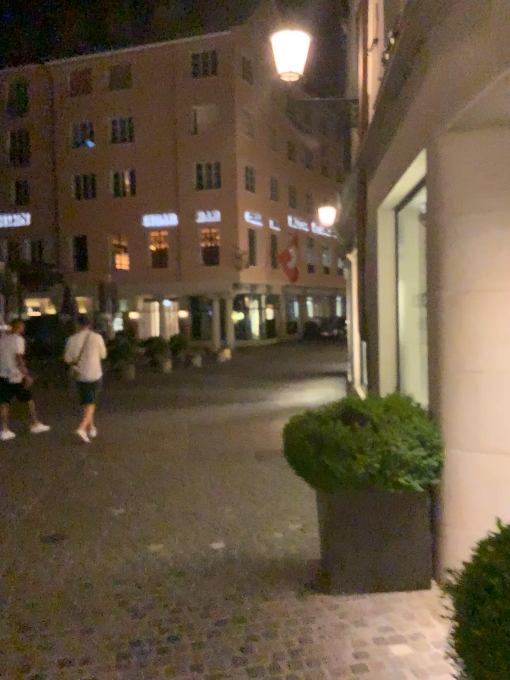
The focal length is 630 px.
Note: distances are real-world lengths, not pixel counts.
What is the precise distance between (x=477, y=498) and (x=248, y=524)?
195 cm

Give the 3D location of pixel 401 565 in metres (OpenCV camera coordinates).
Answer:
(0.86, 1.33, 3.74)

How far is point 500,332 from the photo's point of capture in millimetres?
3552

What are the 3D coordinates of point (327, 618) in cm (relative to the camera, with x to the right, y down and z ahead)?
(39, 149, 340)

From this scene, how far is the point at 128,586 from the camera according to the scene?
3.96m

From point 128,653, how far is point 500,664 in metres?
2.33

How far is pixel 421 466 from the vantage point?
369cm

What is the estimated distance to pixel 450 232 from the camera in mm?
3608

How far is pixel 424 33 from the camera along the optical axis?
11.9 feet

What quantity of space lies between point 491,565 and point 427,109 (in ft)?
9.43

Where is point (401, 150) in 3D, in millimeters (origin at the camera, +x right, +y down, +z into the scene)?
(1041, -1351, 4473)

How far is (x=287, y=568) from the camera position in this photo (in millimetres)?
4079

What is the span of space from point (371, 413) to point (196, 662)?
164cm

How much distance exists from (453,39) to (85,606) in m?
3.69

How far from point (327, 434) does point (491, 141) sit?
6.24 ft

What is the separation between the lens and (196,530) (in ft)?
16.1

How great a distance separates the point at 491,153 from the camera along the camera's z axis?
11.5 ft

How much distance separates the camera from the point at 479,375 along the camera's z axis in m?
3.61
